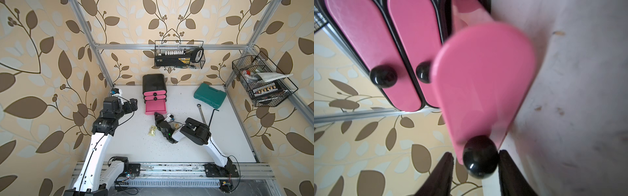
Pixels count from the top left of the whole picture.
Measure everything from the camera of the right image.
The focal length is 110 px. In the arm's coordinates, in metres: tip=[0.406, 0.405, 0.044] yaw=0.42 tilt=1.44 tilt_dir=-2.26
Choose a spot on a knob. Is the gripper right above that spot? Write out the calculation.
Knob: pixel (480, 157)
Spot straight below the gripper: (521, 151)
Error right in the image ≈ 0.002 m
Error up in the image ≈ 0.020 m (measured parallel to the ground, though from here the point appears below the landing spot)
Image right, in the arm's axes = (cos(yaw), sin(yaw)) = (cos(0.42), sin(0.42)) = (0.913, 0.408)
Image up, in the arm's axes = (-sin(yaw), cos(yaw)) = (-0.408, 0.913)
Move = error right * image right + error up * image up = 0.002 * (0.913, 0.408) + 0.020 * (-0.408, 0.913) = (-0.006, 0.019) m
New position = tip + move = (0.406, 0.405) + (-0.006, 0.019) = (0.400, 0.424) m
Distance to move = sqrt((-0.006)^2 + 0.019^2) = 0.01992 m
Lined up (within 0.02 m)? 0.01992 < 0.02, so yes
